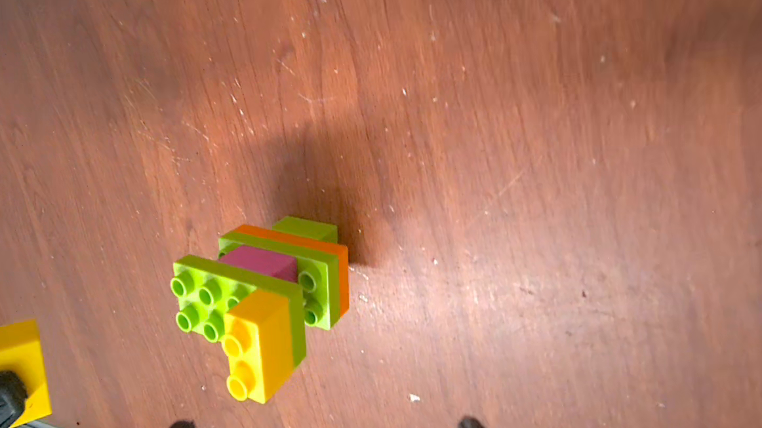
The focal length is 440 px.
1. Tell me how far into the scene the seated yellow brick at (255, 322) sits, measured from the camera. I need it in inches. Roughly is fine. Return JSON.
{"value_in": 6}
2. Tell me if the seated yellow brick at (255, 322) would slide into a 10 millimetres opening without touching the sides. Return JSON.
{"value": false}
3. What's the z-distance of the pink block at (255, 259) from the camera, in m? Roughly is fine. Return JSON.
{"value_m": 0.19}
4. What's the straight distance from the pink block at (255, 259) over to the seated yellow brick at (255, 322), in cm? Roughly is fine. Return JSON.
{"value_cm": 4}
